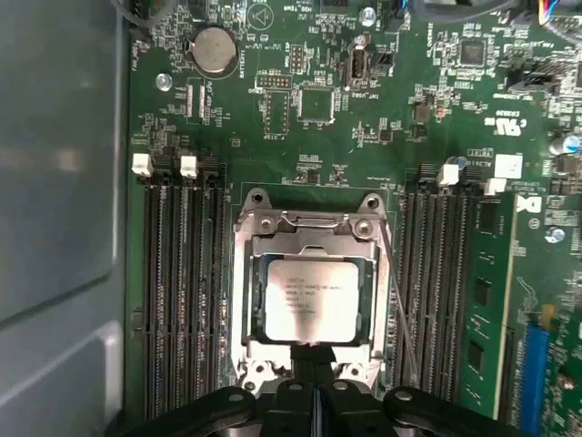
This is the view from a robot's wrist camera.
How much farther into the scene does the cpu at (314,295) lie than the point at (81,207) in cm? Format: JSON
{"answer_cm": 3.1}
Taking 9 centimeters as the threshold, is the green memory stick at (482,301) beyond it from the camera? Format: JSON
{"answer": true}
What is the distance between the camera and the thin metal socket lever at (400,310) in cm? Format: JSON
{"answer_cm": 17.9}
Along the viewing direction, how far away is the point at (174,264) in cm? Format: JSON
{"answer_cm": 17.5}
